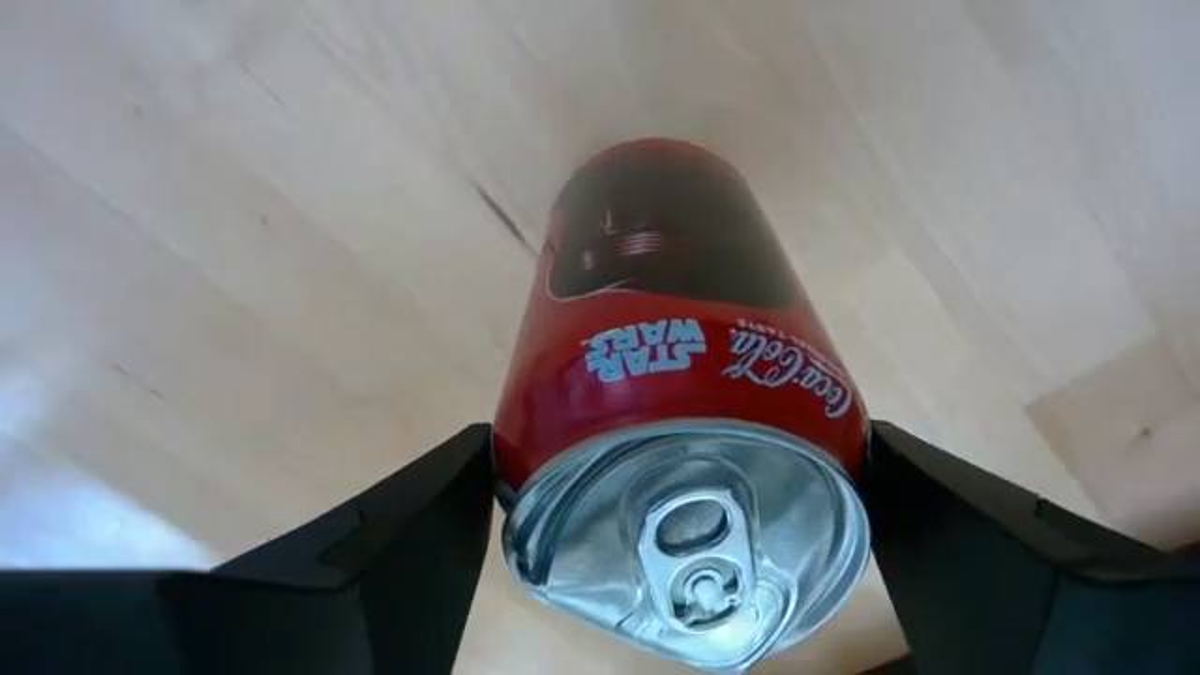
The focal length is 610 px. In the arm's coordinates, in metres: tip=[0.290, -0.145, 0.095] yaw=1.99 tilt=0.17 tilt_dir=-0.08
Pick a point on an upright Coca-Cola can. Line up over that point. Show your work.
Upright Coca-Cola can: at (677, 375)
Where the gripper would land: (661, 449)
Error right in the picture ~ 0.001 m
Error up in the picture ~ 0.026 m
Picture right, in the arm's axes = (cos(yaw), sin(yaw)) = (cos(1.99), sin(1.99)) = (-0.407, 0.913)
Picture up, in the arm's axes = (-sin(yaw), cos(yaw)) = (-0.913, -0.407)
Move = error right * picture right + error up * picture up = 0.001 * (-0.407, 0.913) + 0.026 * (-0.913, -0.407) = (-0.024, -0.010) m
Goal = tip + move = (0.290, -0.145) + (-0.024, -0.010) = (0.266, -0.155) m
Distance to move = sqrt((-0.024)**2 + (-0.010)**2) = 0.026 m
Lined up to begin with (within 0.02 m)? 0.026 >= 0.02, so no
